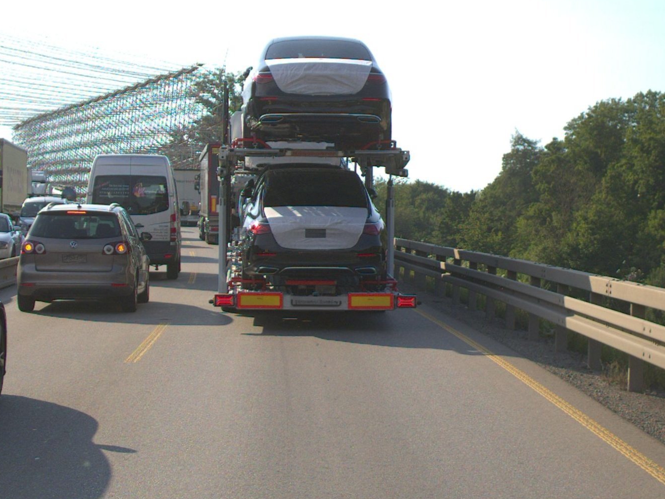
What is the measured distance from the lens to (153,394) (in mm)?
14096

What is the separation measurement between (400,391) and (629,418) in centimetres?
236

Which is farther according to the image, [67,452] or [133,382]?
[133,382]

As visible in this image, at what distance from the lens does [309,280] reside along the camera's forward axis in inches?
883

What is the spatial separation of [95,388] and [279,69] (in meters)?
7.14

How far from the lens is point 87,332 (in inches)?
811

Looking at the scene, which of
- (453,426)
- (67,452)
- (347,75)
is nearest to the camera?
(67,452)

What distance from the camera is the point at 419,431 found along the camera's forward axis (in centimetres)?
1185

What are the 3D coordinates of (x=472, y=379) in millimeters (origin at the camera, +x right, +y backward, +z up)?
(1278, -15546, -1176)

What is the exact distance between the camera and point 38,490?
921cm

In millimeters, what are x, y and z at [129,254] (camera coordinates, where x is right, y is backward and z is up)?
(-2887, -24301, -78)

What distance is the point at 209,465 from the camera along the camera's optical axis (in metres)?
10.4

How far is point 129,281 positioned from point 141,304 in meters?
0.51

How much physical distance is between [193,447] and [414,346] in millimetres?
8085

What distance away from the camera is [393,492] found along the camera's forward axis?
9245mm

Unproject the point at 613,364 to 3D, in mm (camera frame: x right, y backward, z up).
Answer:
(2800, -17043, -1138)

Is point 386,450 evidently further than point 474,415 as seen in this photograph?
No

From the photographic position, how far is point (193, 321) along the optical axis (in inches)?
893

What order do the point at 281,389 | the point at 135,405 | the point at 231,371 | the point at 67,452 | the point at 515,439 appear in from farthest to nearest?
the point at 231,371 → the point at 281,389 → the point at 135,405 → the point at 515,439 → the point at 67,452

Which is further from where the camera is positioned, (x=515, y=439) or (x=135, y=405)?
(x=135, y=405)

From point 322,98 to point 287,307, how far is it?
2.57 m

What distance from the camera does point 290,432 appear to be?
11.8 meters

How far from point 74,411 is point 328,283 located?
9838 millimetres
